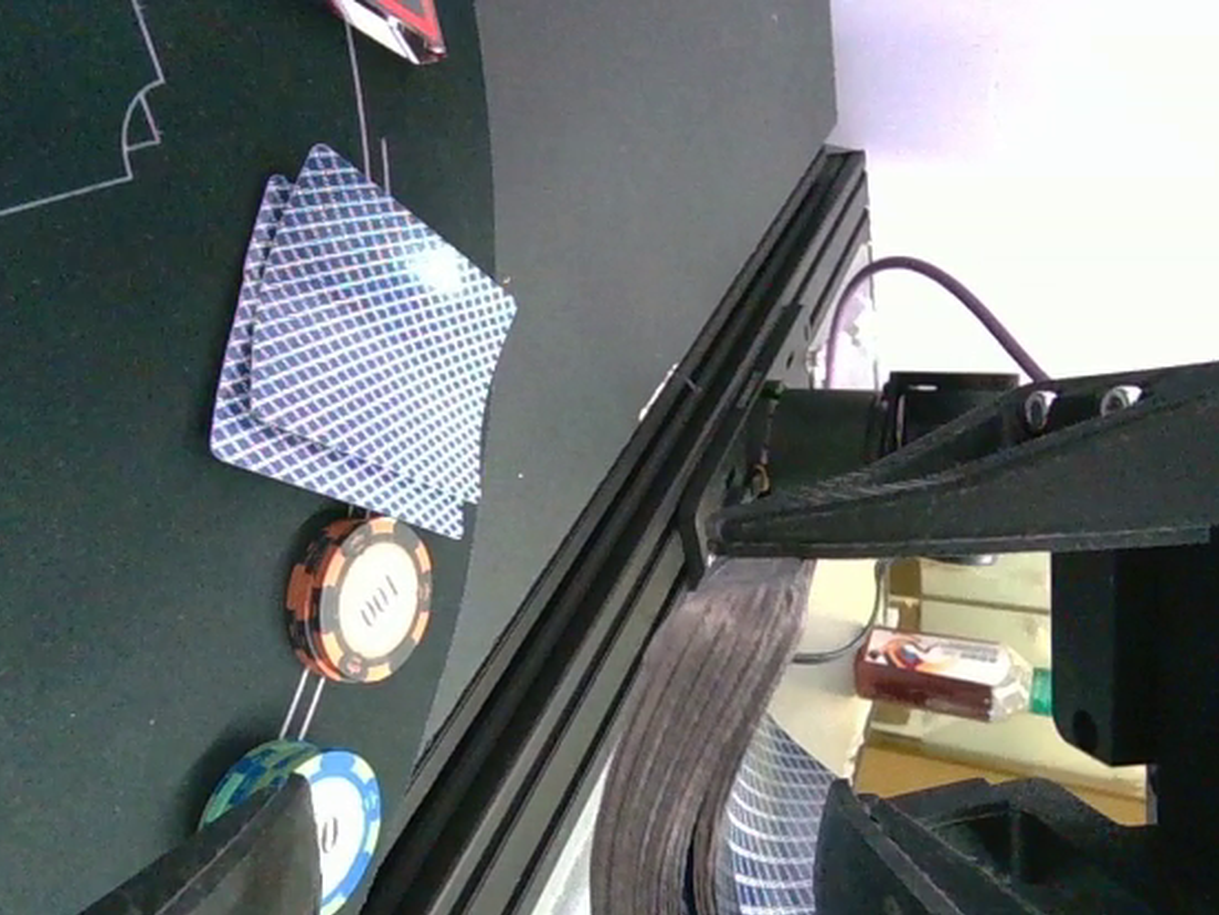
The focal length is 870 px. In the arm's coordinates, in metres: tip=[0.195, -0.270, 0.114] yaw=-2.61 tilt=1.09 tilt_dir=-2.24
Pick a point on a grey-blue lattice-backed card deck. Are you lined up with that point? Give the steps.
Grey-blue lattice-backed card deck: pixel (380, 330)
Spot straight below the gripper: (569, 836)
Gap right in the image ~ 0.085 m (measured parallel to the ground, though from here the point appears left of the landing spot)
Gap up in the image ~ 0.068 m
Image right, in the arm's axes = (cos(yaw), sin(yaw)) = (cos(-2.61), sin(-2.61)) = (-0.862, -0.507)
Image up, in the arm's axes = (-sin(yaw), cos(yaw)) = (0.507, -0.862)
Move = gap right * image right + gap up * image up = 0.085 * (-0.862, -0.507) + 0.068 * (0.507, -0.862) = (-0.039, -0.102) m
Target = tip + move = (0.195, -0.270) + (-0.039, -0.102) = (0.156, -0.372) m
Distance to move = sqrt((-0.039)**2 + (-0.102)**2) = 0.109 m
Lined up (within 0.02 m)? 0.109 >= 0.02, so no
